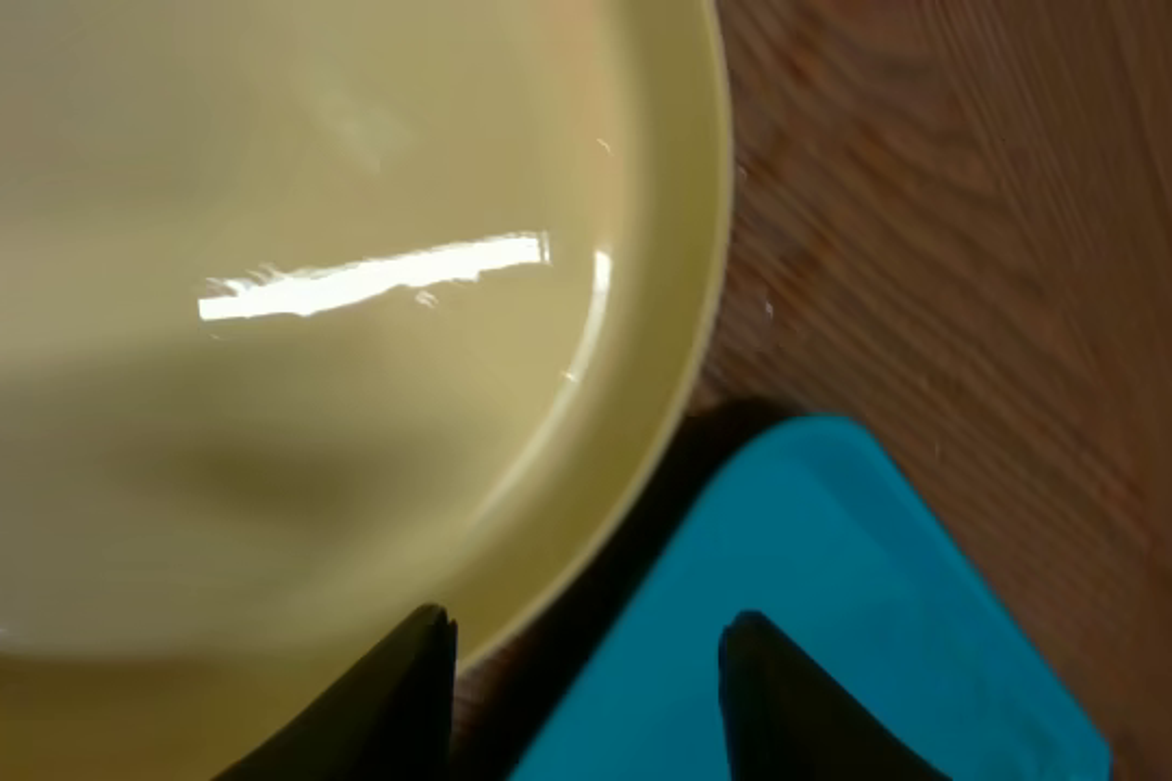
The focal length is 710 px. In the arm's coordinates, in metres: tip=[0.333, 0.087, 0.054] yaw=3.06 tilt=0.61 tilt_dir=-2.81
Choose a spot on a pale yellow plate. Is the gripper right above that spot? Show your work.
Pale yellow plate: at (311, 235)
Going straight down, the gripper lands at: (441, 512)
Gap right in the image ~ -0.019 m
Gap up in the image ~ 0.053 m
Image right, in the arm's axes = (cos(yaw), sin(yaw)) = (cos(3.06), sin(3.06)) = (-0.997, 0.082)
Image up, in the arm's axes = (-sin(yaw), cos(yaw)) = (-0.082, -0.997)
Move = gap right * image right + gap up * image up = -0.019 * (-0.997, 0.082) + 0.053 * (-0.082, -0.997) = (0.015, -0.054) m
Goal = tip + move = (0.333, 0.087) + (0.015, -0.054) = (0.348, 0.033) m
Distance to move = sqrt(0.015**2 + (-0.054)**2) = 0.056 m
Lined up (within 0.02 m)? 0.056 >= 0.02, so no
